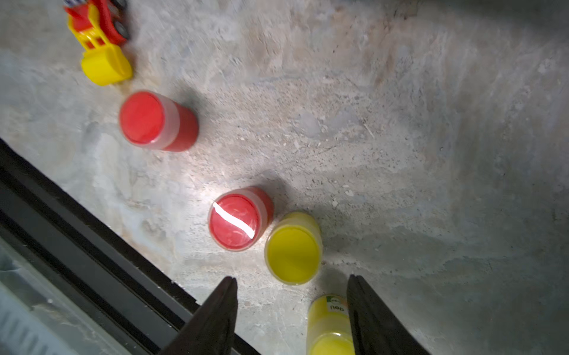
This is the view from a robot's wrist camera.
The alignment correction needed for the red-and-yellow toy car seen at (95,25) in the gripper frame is 13.0 cm left and 11.3 cm up.
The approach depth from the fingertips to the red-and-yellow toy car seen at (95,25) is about 9.8 cm.
